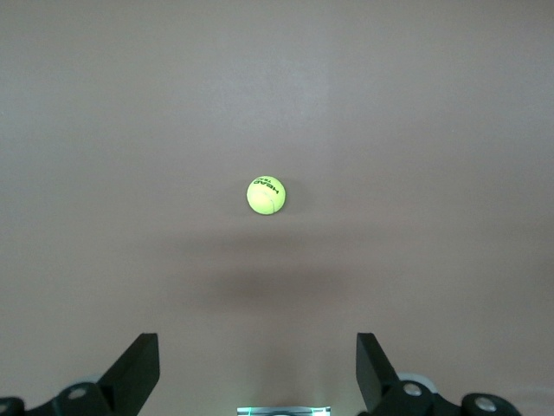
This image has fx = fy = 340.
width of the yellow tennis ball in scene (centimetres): 6.2
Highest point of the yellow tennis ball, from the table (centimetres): 5.4
